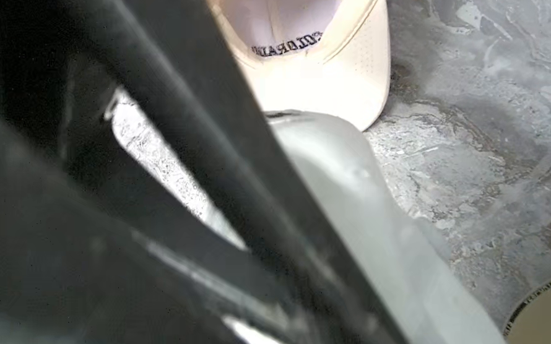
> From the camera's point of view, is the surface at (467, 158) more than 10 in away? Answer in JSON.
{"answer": true}
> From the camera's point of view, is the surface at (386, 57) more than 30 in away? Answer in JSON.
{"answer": false}
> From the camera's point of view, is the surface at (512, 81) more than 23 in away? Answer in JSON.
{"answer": false}
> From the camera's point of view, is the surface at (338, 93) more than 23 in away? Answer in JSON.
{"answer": false}
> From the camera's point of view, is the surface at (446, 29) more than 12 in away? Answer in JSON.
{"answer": true}
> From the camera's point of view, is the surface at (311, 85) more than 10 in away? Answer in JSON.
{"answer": true}
